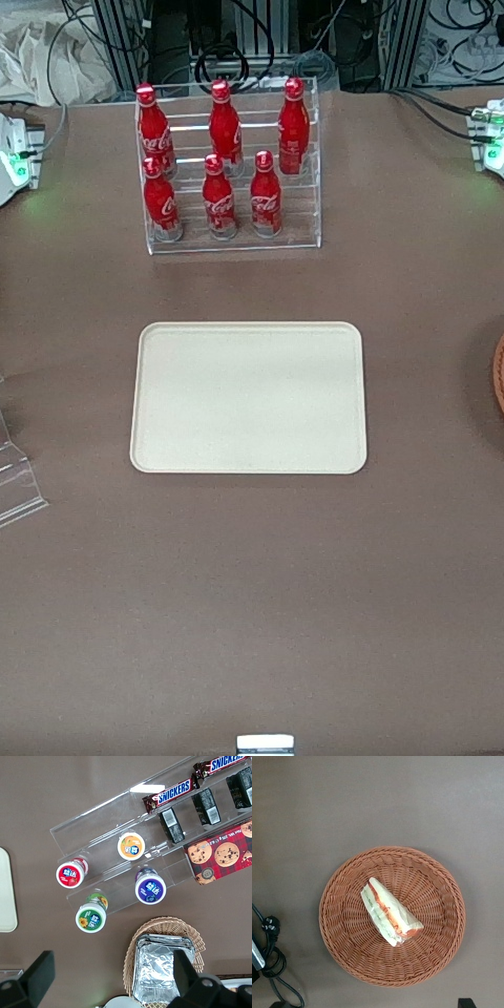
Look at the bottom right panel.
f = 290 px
- depth of the sandwich at <390, 912>: 527 mm
- the wicker basket at <340, 940> est. width: 290 mm
- the wicker basket at <340, 940> z-depth: 599 mm
- Distance (the sandwich at <390, 912>, the wicker basket at <340, 940>): 145 mm
